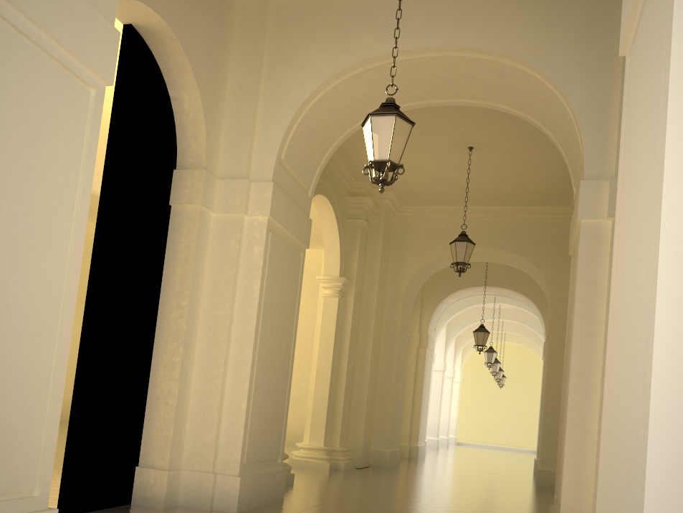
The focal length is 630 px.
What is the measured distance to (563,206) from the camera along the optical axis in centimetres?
1516

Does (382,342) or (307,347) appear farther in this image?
(307,347)

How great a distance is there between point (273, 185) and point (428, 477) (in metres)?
8.62

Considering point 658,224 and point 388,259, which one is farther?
point 388,259

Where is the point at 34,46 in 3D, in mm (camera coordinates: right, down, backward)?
(-1991, -1333, -4344)

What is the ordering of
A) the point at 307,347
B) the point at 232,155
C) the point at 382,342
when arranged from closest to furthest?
1. the point at 232,155
2. the point at 382,342
3. the point at 307,347

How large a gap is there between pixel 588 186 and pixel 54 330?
538 centimetres

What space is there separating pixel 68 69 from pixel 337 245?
9.74 meters

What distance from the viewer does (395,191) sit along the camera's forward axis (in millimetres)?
15382

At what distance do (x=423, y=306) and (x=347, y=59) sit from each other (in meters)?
13.1

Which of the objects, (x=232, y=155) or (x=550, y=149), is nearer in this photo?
(x=232, y=155)

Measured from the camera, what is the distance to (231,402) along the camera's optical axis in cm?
736

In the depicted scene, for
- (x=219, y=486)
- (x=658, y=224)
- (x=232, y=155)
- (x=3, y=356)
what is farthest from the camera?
(x=232, y=155)

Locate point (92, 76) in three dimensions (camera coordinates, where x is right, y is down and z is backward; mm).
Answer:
(-1809, -1284, -4831)

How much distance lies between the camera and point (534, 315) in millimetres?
24360

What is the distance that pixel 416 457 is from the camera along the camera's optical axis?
19.0 meters

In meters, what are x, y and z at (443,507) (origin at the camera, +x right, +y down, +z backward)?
(1.57, 3.80, -9.10)

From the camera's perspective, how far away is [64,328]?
14.6 feet

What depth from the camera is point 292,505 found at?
7.92 m

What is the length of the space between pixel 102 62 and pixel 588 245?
488 cm

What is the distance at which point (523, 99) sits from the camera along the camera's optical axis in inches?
324

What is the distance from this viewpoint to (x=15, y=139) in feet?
13.5

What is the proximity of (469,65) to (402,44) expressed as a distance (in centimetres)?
86
